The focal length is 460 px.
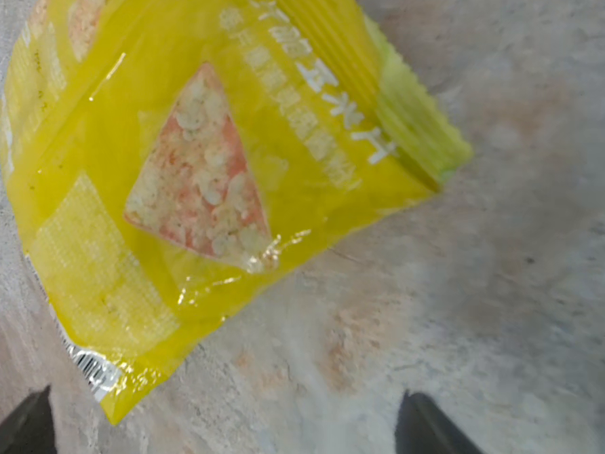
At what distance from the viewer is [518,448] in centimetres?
11.7

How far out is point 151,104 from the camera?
10.2cm

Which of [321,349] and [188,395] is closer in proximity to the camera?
[321,349]

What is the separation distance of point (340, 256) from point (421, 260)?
0.068 feet

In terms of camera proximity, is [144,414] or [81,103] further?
[144,414]

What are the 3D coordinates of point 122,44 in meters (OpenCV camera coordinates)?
(-0.045, -0.043, 0.105)

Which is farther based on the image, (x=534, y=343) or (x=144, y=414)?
(x=144, y=414)

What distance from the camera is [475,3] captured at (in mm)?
100

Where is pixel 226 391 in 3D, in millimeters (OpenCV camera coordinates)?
(-27, 51, 159)

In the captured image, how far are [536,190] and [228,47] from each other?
7.0 cm

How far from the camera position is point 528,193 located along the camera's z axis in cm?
10.4

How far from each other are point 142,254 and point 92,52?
0.053 m

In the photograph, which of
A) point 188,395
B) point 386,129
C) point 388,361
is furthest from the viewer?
point 188,395

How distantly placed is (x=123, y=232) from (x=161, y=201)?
0.015 metres

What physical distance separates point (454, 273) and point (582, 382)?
0.095ft

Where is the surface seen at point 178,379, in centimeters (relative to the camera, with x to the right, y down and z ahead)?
(-4.7, 5.1, 17.0)

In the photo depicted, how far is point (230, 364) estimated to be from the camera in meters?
0.155

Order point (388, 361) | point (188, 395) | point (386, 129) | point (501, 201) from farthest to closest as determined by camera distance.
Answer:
point (188, 395)
point (388, 361)
point (501, 201)
point (386, 129)

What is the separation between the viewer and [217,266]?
0.100 meters

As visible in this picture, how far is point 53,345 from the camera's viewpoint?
0.215 m

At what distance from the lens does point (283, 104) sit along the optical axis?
0.289 ft

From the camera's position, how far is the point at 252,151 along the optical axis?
9.2 cm
